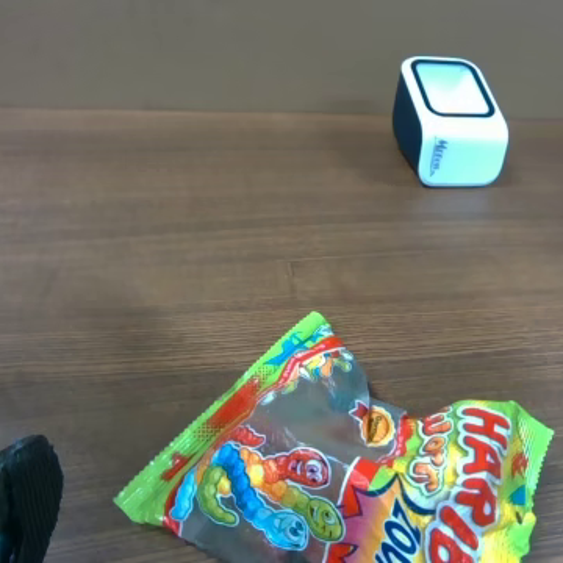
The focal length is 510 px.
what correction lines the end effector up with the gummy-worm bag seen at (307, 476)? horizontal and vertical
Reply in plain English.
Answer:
The end effector points straight at the gummy-worm bag after shifting 6 millimeters to the left and 84 millimeters down.
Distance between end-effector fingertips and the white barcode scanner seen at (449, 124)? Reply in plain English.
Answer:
From the fingertips, the distance to the white barcode scanner seen at (449, 124) comes to 427 millimeters.
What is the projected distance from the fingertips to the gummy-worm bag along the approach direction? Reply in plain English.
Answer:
Along the tool axis, the gummy-worm bag sits beyond the tool tip by 75 millimeters.
